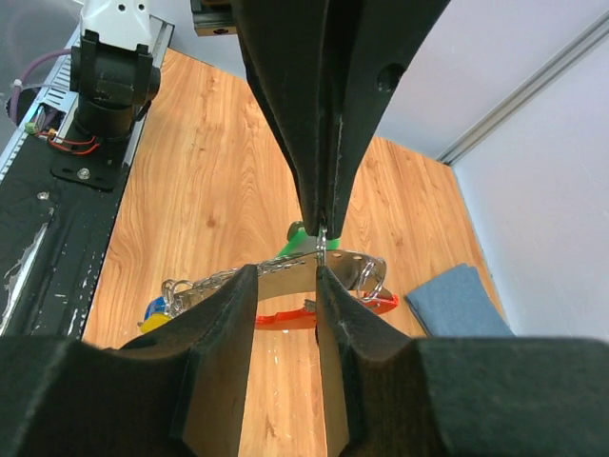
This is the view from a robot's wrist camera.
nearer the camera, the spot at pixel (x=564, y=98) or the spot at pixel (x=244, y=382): the spot at pixel (x=244, y=382)
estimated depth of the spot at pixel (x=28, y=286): 0.36 metres
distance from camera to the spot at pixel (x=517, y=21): 0.70 metres
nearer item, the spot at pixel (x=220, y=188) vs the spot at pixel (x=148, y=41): the spot at pixel (x=148, y=41)
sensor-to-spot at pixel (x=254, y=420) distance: 0.40 metres
